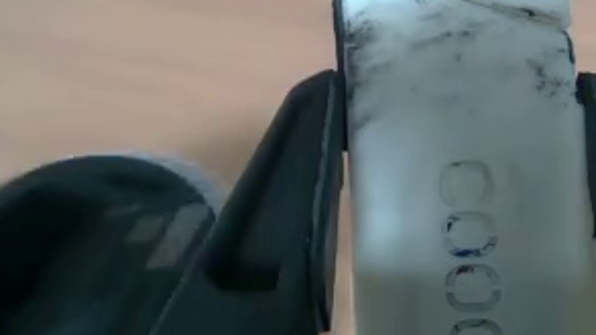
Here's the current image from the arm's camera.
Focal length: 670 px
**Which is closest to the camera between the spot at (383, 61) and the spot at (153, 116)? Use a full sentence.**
Of the spot at (383, 61) and the spot at (153, 116), the camera is closer to the spot at (383, 61).

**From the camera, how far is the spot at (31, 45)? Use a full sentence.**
From the lens, the spot at (31, 45) is about 0.709 m away.

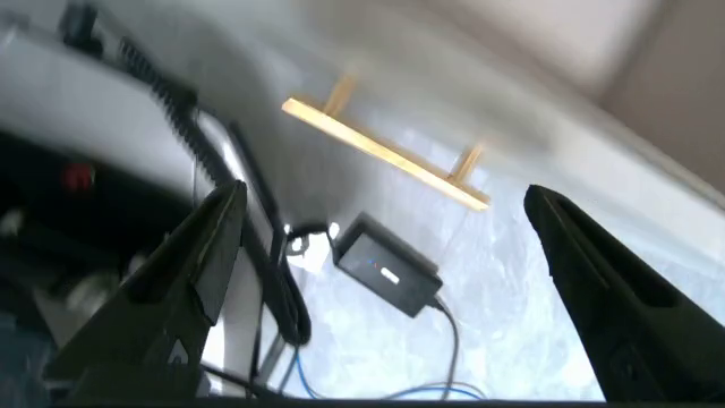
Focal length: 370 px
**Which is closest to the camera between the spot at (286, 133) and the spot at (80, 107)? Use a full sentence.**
Of the spot at (286, 133) and the spot at (80, 107), the camera is closer to the spot at (80, 107).

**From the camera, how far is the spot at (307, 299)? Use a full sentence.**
From the lens, the spot at (307, 299) is about 0.782 m away.

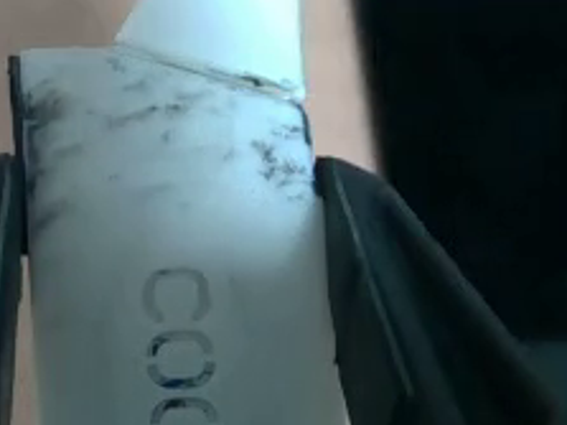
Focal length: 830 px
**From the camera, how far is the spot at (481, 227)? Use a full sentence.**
From the lens, the spot at (481, 227) is about 0.278 m away.

